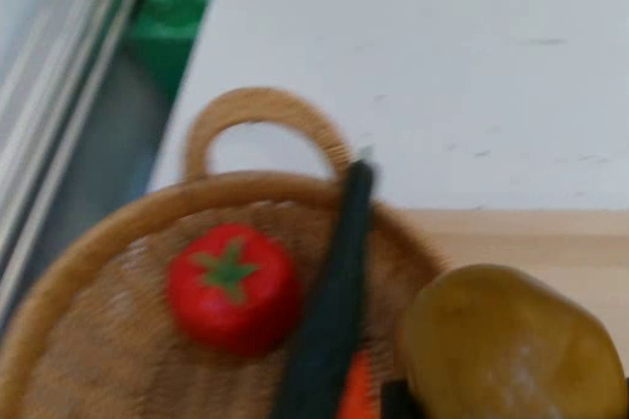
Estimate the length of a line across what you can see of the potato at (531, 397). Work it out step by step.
True size: about 4.5 cm
Edges: (421, 405), (626, 391)
Apparent size = sqrt((626 - 421)^2 + (405 - 391)^2) = 205 px
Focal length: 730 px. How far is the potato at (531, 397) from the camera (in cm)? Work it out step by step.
Depth = focal length * true size / apparent size = 730 * 4.5 / 205 = 16.0 cm
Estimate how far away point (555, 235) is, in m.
0.48
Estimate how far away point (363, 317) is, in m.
0.39
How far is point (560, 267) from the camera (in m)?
0.47
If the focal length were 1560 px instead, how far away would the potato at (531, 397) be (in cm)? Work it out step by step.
Depth = focal length * true size / apparent size = 1560 * 4.5 / 205 = 34.2 cm
